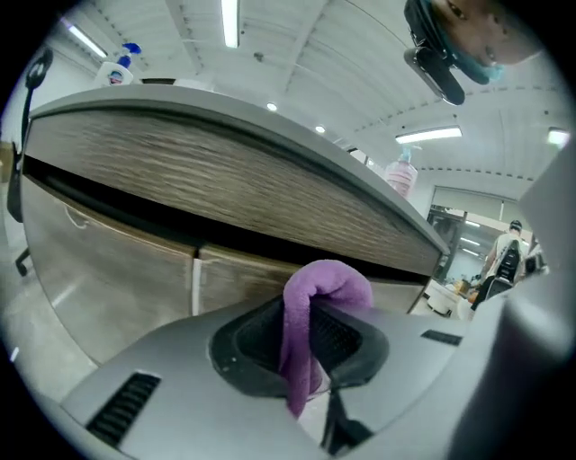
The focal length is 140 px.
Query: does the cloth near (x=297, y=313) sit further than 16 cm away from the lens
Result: No.
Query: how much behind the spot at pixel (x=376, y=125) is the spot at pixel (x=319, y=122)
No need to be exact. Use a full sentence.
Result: In this image, the spot at pixel (x=319, y=122) is behind the spot at pixel (x=376, y=125) by roughly 50 cm.
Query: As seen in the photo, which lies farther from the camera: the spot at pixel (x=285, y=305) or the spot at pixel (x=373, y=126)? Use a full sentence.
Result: Between the spot at pixel (x=285, y=305) and the spot at pixel (x=373, y=126), the object deeper in the scene is the spot at pixel (x=373, y=126).
